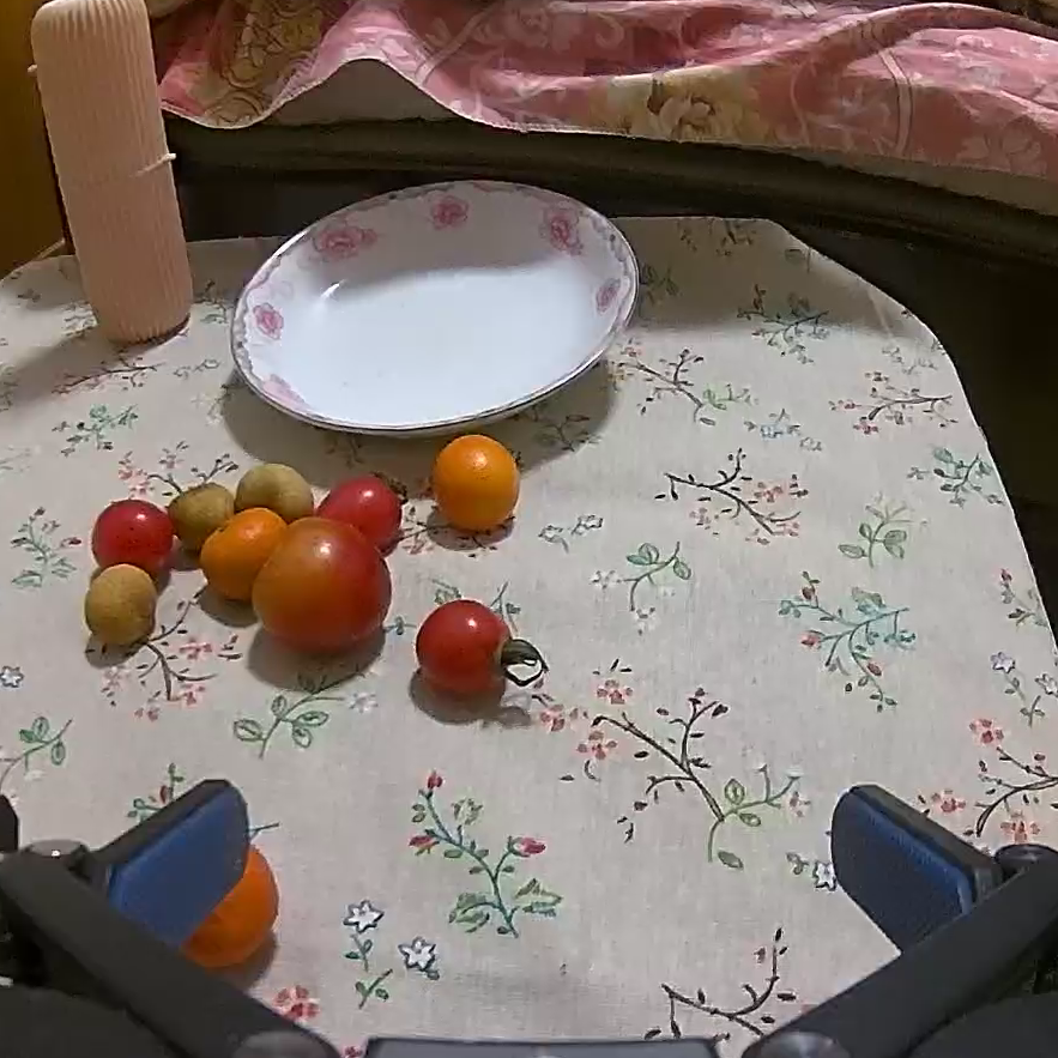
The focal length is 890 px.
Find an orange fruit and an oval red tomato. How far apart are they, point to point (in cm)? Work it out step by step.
Orange fruit: at (473, 473), depth ~ 31.0 cm
Oval red tomato: at (321, 598), depth ~ 26.5 cm
Difference in the image plane ~ 6.1 cm
Depth difference = 31.0 - 26.5 = 4.5 cm
Distance = sqrt(difference in the image plane**2 + depth difference**2) = sqrt(6.1**2 + 4.5**2) = 7.6 cm
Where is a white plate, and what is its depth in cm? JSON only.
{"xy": [434, 306], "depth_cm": 41.7}
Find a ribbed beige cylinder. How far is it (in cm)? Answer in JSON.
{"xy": [95, 58], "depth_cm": 31.9}
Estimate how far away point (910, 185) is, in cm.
41.1
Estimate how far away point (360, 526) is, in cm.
30.3
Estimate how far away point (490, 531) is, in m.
0.324
